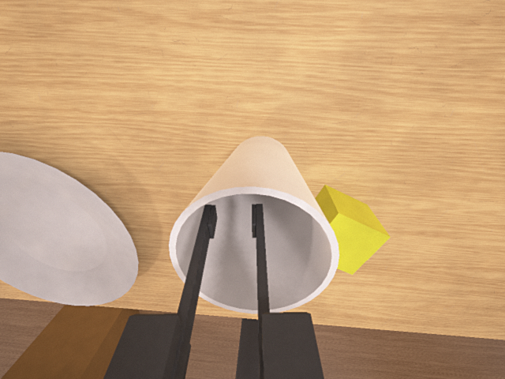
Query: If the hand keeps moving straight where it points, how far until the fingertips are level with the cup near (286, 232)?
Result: 2.2 centimetres in the pointing direction.
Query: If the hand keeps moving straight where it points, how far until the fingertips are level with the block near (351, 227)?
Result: 3.5 centimetres in the pointing direction.
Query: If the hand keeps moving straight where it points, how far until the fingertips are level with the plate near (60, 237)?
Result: 9.1 centimetres in the pointing direction.
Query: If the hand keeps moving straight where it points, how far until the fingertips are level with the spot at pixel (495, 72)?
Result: 8.9 centimetres in the pointing direction.
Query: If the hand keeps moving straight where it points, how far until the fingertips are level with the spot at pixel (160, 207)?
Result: 9.2 centimetres in the pointing direction.
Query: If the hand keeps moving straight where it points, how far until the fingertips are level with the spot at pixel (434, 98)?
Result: 9.0 centimetres in the pointing direction.
